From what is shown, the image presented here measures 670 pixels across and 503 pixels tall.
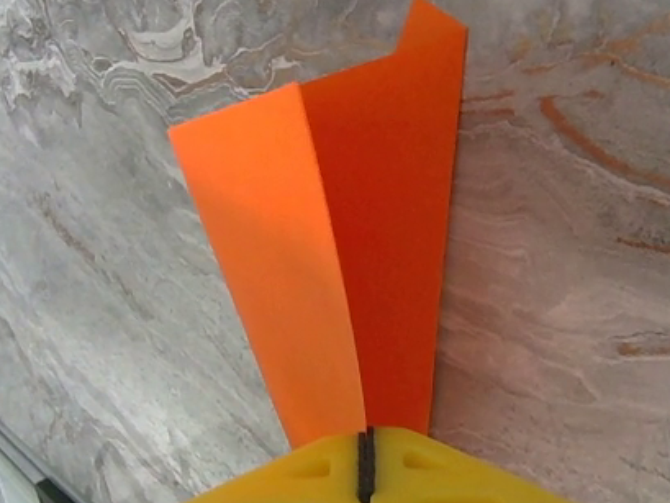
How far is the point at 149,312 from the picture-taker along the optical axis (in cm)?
28.5

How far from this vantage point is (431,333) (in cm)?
15.3

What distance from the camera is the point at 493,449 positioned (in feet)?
0.513

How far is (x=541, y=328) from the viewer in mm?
135

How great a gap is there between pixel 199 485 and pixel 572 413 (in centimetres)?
21.5

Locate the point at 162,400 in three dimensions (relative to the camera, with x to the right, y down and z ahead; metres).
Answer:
(-0.080, 0.069, 0.304)

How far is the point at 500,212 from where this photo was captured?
0.134m

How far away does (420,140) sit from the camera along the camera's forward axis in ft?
0.436

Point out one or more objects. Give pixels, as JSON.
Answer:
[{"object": "paper", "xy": [357, 238]}]

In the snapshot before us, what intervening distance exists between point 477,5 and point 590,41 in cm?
2.5

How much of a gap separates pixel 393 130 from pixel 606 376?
0.216 feet

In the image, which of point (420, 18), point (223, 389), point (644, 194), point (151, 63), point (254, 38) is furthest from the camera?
point (223, 389)

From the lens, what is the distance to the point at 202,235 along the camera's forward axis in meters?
0.230

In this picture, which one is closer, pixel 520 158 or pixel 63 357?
pixel 520 158

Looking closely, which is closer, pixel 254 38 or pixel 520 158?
pixel 520 158

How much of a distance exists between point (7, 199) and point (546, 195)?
0.361 meters

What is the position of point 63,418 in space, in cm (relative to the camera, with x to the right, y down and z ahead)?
(-18.7, 11.5, 45.1)

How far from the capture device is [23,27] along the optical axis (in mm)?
295
